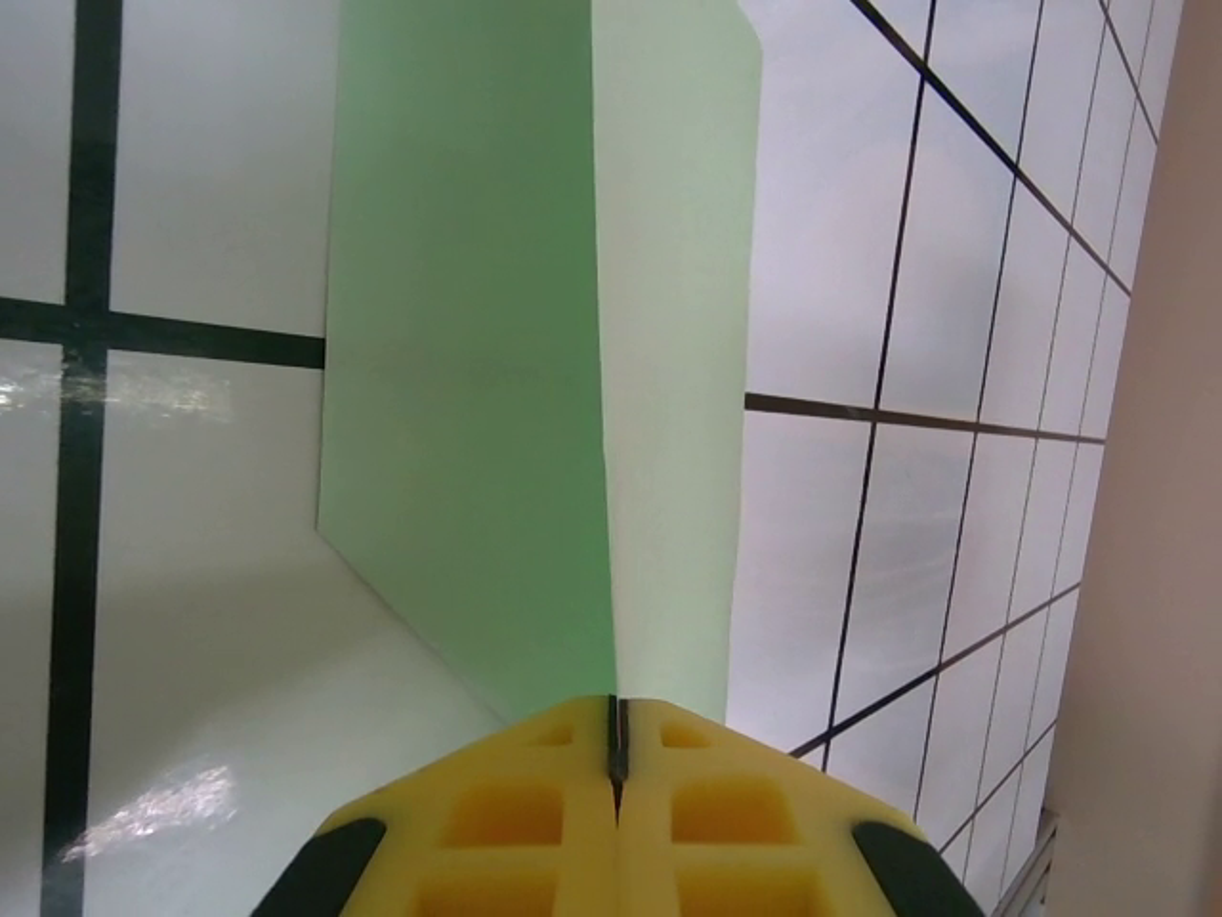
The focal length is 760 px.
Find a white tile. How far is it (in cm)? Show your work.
Position in the image: (226, 96)
Endpoints: (119, 157), (329, 167)
Size in the image = √((329 - 119)² + (167 - 157)²) = 210 px
Actual size ≈ 2.3 cm
Distance = focal length · actual size / size in the image = 760 · 2.3 / 210 = 8.3 cm
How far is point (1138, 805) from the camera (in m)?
0.575
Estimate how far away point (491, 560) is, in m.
0.113
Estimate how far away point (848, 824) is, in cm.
6.2
